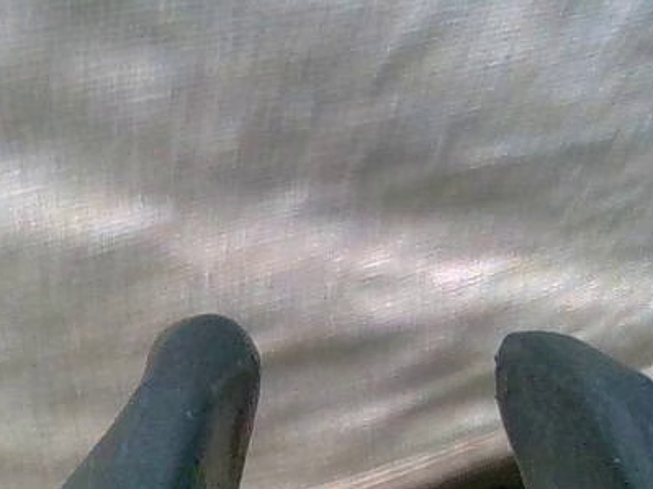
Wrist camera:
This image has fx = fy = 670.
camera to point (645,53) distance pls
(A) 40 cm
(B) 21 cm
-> B
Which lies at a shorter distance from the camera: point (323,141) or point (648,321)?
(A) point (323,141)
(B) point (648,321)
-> A
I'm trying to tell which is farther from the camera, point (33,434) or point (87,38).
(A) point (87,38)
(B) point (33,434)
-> B
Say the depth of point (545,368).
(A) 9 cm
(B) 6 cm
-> A
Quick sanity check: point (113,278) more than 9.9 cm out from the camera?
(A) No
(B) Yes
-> B
